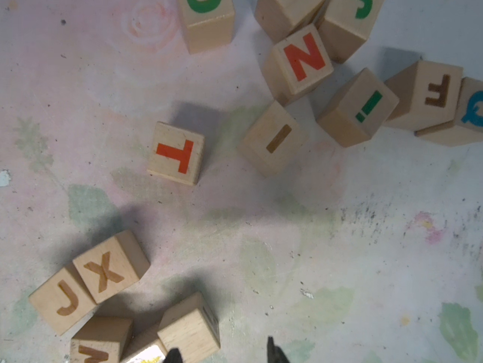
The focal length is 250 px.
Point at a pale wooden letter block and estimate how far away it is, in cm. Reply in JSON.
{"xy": [99, 342], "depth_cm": 15.6}
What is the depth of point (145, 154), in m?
0.177
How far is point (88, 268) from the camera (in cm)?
15.2
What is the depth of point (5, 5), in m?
0.165
